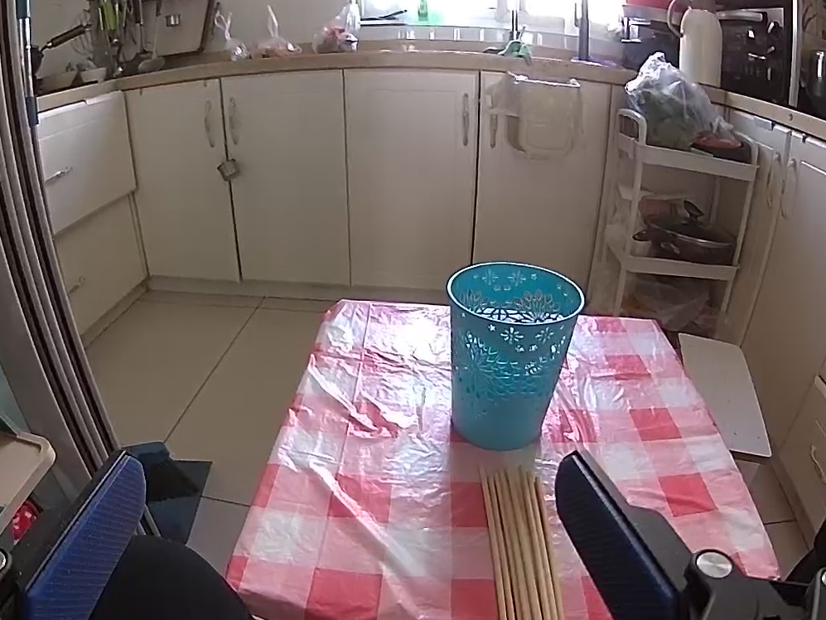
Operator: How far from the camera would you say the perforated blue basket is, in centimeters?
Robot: 42.6
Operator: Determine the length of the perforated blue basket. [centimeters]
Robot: 19.1
